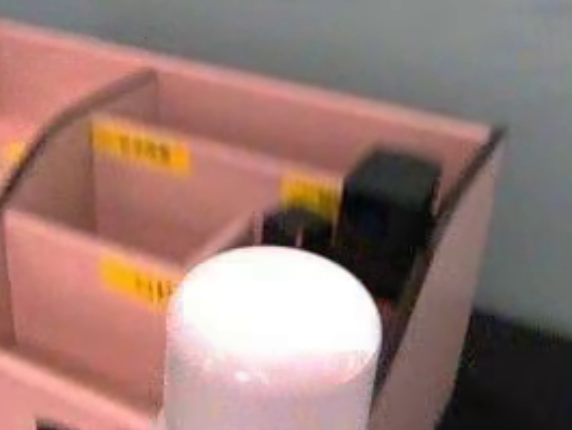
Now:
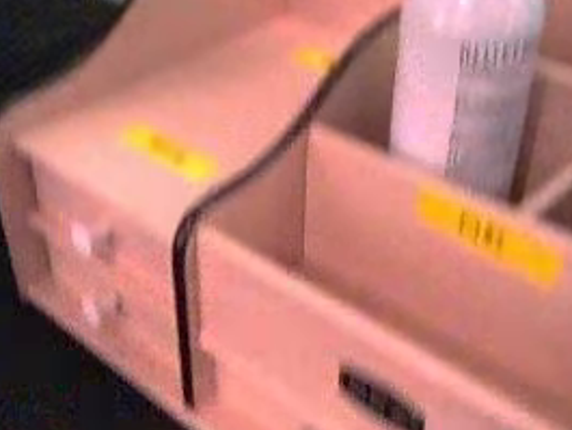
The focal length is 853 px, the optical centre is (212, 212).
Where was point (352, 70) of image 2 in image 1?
[42, 159]
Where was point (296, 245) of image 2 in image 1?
[4, 322]
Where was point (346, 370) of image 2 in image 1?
[42, 426]
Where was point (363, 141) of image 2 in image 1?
[54, 221]
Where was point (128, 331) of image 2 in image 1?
out of view
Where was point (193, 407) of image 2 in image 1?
out of view
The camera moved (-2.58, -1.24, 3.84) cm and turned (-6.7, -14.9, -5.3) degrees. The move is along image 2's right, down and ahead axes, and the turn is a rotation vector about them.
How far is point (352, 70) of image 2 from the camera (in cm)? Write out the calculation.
Same point in image 1: (42, 159)
Lens distortion: small
With the camera's turn undone = (42, 159) rotated by (6.7, 14.9, 5.3) degrees = (275, 54)
Disparity in x = 275 - 352 = -77 px
Pixels from centre = 275 - 212 = 63 px
Depth = (focal length * move right - pixels from centre * move ahead) / disparity = (853 * (-2.58) - 63 * 3.84) / (-77) = (-2200.74 - 241.92) / (-77) = -2442.66 / (-77) = 31.7 cm
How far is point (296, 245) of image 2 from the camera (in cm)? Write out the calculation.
Same point in image 1: (4, 322)
Lens distortion: small
With the camera's turn undone = (4, 322) rotated by (6.7, 14.9, 5.3) degrees = (226, 211)
Disparity in x = 226 - 296 = -70 px
Pixels from centre = 226 - 212 = 14 px
Depth = (focal length * move right - pixels from centre * move ahead) / disparity = (853 * (-2.58) - 14 * 3.84) / (-70) = (-2200.74 - 53.76) / (-70) = -2254.5 / (-70) = 32.2 cm
